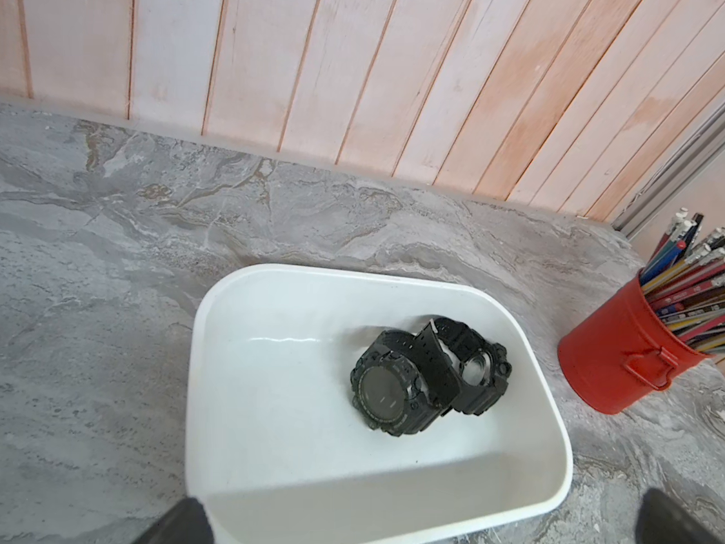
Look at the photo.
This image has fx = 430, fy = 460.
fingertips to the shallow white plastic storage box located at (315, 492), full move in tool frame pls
6.6cm left, 14.8cm down, 11.6cm forward
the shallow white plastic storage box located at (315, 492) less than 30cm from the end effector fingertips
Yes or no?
Yes
